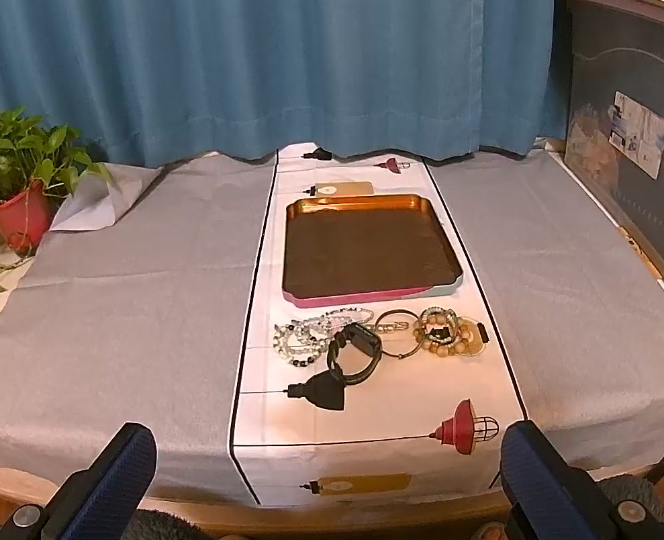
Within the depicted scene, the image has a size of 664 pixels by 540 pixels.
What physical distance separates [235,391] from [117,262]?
37.4cm

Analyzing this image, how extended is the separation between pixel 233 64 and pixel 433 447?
0.758 m

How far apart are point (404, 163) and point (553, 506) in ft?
2.809

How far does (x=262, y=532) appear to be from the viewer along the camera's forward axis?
2.395 ft

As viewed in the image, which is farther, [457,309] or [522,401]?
[457,309]

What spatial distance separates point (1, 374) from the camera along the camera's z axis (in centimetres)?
47.8

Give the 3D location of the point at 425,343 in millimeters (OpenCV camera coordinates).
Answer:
(114, 88, 488)

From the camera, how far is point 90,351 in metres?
0.508

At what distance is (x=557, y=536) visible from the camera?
6.8 cm

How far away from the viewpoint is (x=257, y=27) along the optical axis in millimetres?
713

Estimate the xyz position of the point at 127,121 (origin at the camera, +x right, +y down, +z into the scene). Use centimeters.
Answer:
(-45.3, -34.2, 80.6)

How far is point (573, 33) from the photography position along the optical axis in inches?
27.06

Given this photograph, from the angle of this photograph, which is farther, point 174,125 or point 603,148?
point 174,125

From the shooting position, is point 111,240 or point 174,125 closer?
point 111,240

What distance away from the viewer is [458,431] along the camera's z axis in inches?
15.65

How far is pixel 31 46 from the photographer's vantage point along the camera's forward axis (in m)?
0.622

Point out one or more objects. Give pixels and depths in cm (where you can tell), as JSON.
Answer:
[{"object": "clear bead bracelet", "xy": [303, 334]}, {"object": "black watch band", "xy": [355, 351]}, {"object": "potted plant", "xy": [9, 189], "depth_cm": 63.2}, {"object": "thin ring bracelet", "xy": [397, 333]}, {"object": "blue curtain", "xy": [258, 4], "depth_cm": 68.5}, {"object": "empty copper tray", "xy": [295, 262], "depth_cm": 63.3}]

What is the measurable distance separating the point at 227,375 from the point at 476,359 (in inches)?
11.85
